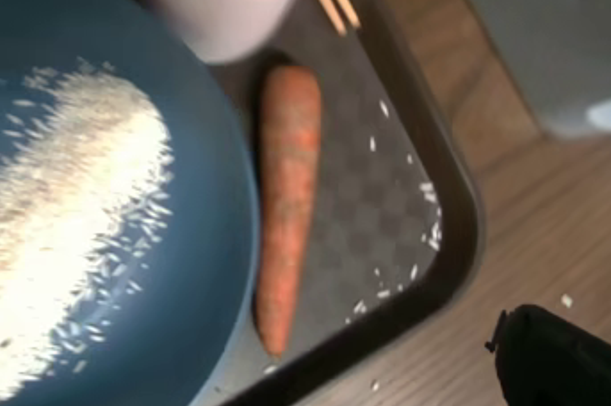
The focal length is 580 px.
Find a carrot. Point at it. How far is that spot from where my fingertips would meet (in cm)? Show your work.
Where the fingertips would meet: at (222, 335), depth ≈ 9.5 cm
Carrot: at (289, 104), depth ≈ 25.1 cm
Ahead = object depth − fingertip depth = 25.1 − 9.5 = 15.6 cm
Right of the fingertips ≈ 2.7 cm
Down from the fingertips ≈ -4.5 cm
Total distance = √(ahead² + right² + down²) = √(15.6² + 2.7² + (-4.5)²) = 16.5 cm
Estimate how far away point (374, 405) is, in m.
0.28
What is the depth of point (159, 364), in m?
0.24
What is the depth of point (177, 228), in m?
0.26
